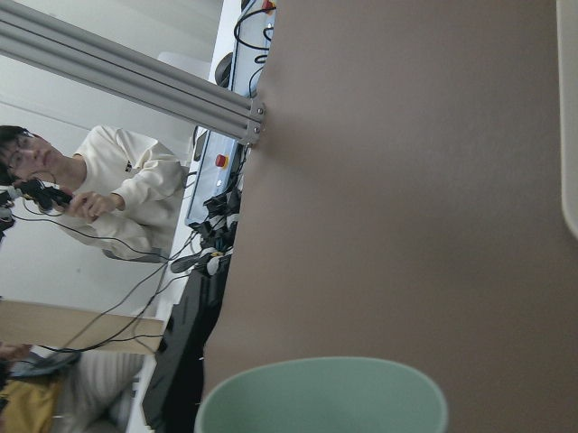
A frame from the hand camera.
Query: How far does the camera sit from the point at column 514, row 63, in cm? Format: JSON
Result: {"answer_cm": 30.5}
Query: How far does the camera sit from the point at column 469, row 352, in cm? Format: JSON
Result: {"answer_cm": 28.2}
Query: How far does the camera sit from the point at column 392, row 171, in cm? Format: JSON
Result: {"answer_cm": 38.8}
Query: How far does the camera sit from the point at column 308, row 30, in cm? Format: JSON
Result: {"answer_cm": 60.8}
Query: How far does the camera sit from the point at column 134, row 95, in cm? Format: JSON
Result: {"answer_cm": 56.7}
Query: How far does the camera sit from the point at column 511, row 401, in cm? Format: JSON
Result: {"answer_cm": 25.1}
